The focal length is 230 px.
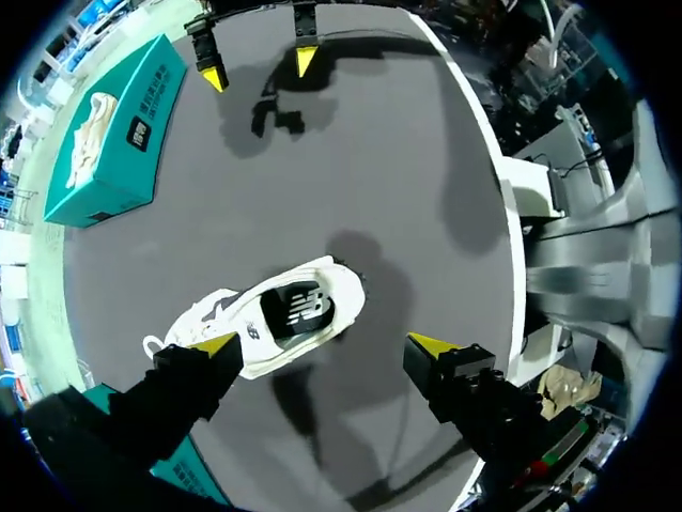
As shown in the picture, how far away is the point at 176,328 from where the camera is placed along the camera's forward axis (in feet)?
0.727

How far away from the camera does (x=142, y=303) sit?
268mm

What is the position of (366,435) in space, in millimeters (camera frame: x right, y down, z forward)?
(44, 292, 281)

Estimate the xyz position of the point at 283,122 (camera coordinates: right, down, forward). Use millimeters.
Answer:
(-88, -211, 304)

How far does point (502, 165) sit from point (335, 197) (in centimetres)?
34.1

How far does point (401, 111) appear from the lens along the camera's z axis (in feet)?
1.046

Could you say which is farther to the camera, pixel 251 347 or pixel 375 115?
pixel 375 115

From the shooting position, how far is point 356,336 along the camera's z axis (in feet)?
0.953

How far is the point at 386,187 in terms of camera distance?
307 millimetres

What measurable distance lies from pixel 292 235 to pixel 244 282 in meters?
0.092

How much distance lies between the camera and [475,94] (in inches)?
13.50

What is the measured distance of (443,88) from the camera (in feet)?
1.092

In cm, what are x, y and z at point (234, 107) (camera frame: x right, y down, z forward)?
(-18.3, -26.1, 30.1)

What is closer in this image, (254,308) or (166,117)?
(254,308)

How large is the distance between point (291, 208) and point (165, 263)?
22.2cm

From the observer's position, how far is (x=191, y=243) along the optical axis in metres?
0.282

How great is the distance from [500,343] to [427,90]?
49.0cm

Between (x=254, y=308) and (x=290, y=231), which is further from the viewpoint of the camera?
(x=290, y=231)

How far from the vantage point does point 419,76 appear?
33.1 centimetres

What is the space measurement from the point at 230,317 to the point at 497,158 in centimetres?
49.6

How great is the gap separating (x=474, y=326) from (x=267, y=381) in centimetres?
32.5
